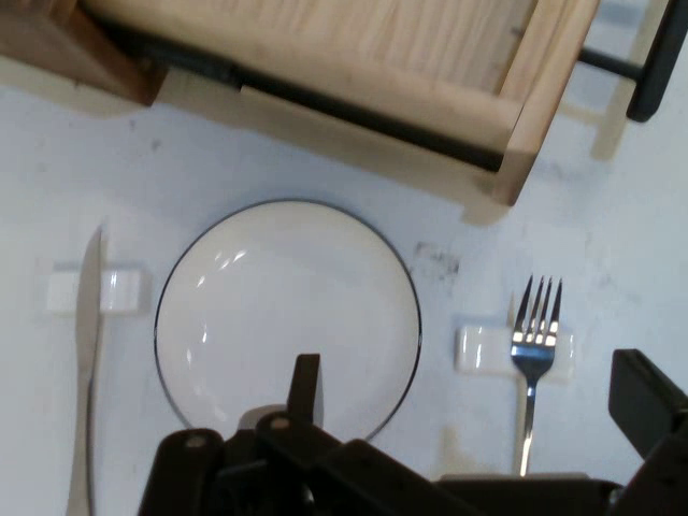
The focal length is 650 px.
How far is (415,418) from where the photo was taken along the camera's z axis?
1.433ft

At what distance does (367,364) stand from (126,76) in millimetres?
270

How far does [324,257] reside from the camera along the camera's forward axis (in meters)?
0.465

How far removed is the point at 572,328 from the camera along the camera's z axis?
0.436 meters

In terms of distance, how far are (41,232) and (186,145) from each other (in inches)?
5.19

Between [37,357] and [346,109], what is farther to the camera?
[37,357]

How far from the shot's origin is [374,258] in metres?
0.453

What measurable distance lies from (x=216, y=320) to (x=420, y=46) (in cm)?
24.9

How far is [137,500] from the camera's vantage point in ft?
1.487

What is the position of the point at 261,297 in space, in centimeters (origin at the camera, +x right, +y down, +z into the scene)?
(-6.0, 2.9, 46.8)

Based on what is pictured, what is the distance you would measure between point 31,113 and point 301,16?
235 mm

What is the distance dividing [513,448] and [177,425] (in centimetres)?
22.9

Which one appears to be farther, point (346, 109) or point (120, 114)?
point (120, 114)

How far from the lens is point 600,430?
41.9 cm

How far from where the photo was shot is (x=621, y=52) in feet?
1.569

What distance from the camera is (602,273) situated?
44.1cm

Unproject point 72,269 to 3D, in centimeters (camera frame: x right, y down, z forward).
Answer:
(-20.8, 0.9, 50.1)

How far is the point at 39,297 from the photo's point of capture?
49.9 centimetres

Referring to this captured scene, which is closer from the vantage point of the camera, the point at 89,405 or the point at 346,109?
the point at 346,109

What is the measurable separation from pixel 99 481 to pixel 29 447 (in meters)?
0.060

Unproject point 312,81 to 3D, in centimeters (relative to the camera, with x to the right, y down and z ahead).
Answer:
(-1.9, -10.3, 37.9)
